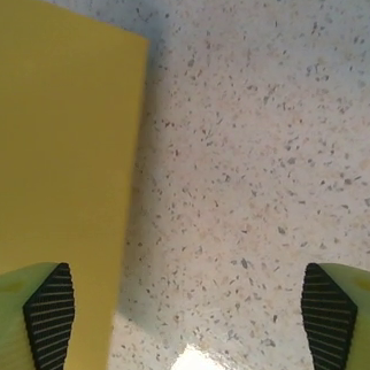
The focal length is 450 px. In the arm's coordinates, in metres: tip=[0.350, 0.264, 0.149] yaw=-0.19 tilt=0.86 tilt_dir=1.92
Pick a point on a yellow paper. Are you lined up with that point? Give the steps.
Yellow paper: pixel (41, 172)
Going straight down, the gripper lands at: (342, 254)
Offset right in the image ≈ -0.118 m
Offset up in the image ≈ 0.040 m
Image right, in the arm's axes = (cos(yaw), sin(yaw)) = (cos(-0.19), sin(-0.19)) = (0.982, -0.189)
Image up, in the arm's axes = (-sin(yaw), cos(yaw)) = (0.189, 0.982)
Move = offset right · image right + offset up · image up = -0.118 · (0.982, -0.189) + 0.040 · (0.189, 0.982) = (-0.108, 0.062) m
New position = tip + move = (0.350, 0.264) + (-0.108, 0.062) = (0.242, 0.326) m
Distance to move = √((-0.108)² + 0.062²) = 0.125 m
Lined up (within 0.02 m)? 0.125 ≥ 0.02, so no
